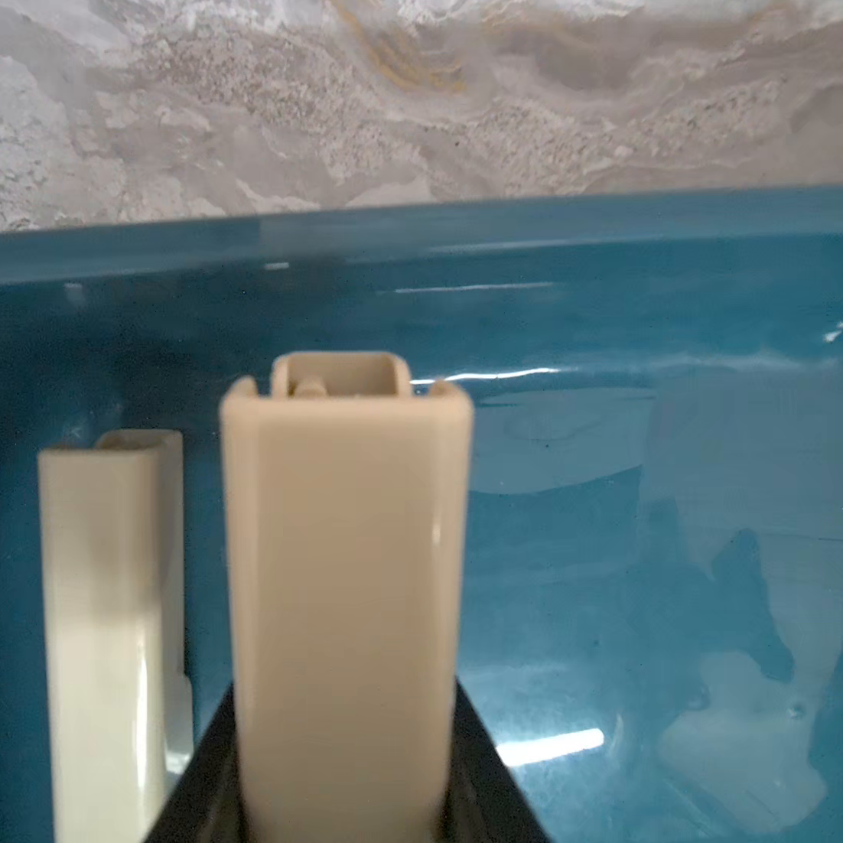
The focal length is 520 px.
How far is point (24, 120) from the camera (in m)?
0.141
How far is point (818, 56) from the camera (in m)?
0.146
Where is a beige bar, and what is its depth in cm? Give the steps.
Pixel: (313, 771)
Edge pixels: (231, 597), (459, 597)
Size in the image = 459 - 231 = 228 px
True size: about 2.8 cm
Depth = focal length * true size / size in the image = 520 * 2.8 / 228 = 6.4 cm
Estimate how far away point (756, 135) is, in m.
0.147
